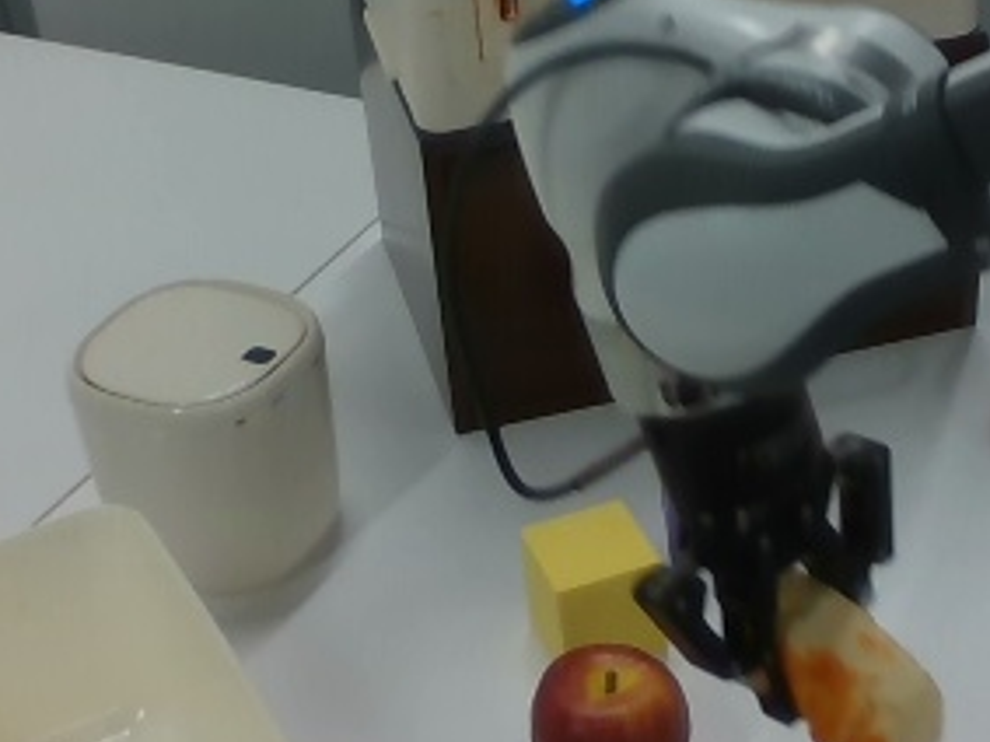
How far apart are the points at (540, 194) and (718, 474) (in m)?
0.14
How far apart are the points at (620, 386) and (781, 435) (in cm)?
7.1
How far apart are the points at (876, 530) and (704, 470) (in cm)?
11.7
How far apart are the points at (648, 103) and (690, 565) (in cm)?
21.9
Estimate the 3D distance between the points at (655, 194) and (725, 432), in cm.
18.8
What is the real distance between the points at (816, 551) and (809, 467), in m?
0.07
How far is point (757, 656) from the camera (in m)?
0.95
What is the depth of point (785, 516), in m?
0.94
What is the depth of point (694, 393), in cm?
86.9
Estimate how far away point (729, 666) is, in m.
0.94
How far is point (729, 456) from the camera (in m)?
0.90
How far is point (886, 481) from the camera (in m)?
0.97
